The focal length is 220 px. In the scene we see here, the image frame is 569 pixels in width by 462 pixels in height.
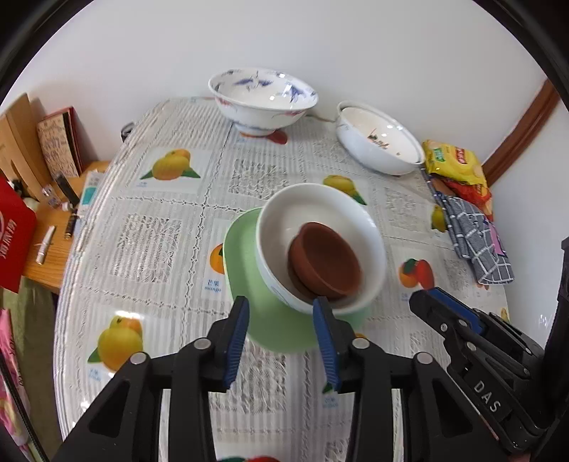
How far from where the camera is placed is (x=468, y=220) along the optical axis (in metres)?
0.31

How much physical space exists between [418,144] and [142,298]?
53.3cm

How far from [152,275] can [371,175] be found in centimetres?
37.3

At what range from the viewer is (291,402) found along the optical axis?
0.17 m

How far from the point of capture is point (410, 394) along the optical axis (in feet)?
0.18

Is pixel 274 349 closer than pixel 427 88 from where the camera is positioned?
Yes

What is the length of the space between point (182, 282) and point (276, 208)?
0.12 meters

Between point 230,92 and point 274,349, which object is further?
point 230,92

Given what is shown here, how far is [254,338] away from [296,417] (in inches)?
4.03

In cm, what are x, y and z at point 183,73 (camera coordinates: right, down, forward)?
(-20.1, -35.9, 30.8)

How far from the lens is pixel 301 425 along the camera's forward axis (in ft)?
0.54

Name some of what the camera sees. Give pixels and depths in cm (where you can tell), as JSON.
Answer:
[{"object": "checked cloth", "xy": [477, 242]}, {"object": "green plate", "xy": [245, 256], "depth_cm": 21.8}, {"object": "blue-patterned bowl", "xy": [261, 94], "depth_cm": 34.6}, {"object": "white bowl", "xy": [281, 220], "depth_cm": 18.9}]

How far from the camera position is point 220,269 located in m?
0.22

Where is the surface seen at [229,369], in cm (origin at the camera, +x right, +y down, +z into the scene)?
(-1.9, 4.6, 7.1)

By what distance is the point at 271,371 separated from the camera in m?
0.19

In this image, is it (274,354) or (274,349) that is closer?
(274,349)

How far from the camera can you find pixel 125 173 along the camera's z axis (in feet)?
0.80

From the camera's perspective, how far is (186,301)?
197mm
